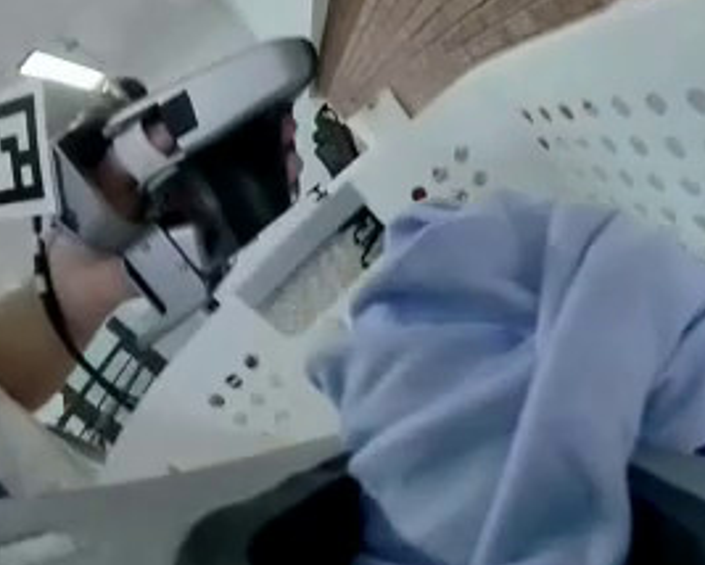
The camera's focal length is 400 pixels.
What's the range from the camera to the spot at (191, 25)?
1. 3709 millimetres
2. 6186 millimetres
1

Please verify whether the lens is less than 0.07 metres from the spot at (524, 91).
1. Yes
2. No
2

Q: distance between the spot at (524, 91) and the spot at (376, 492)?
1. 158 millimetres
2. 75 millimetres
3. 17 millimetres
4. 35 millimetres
1

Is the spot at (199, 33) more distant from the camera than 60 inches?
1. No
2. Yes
2

